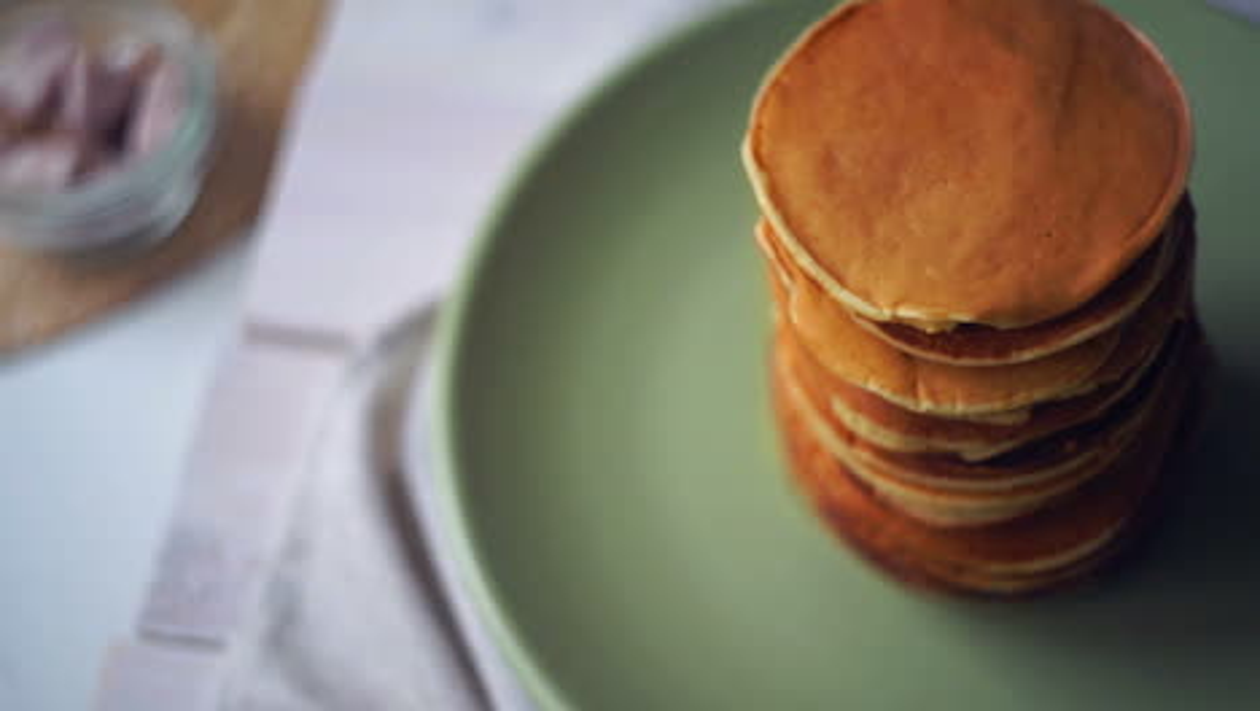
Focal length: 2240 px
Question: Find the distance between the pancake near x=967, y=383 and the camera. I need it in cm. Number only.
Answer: 53.0

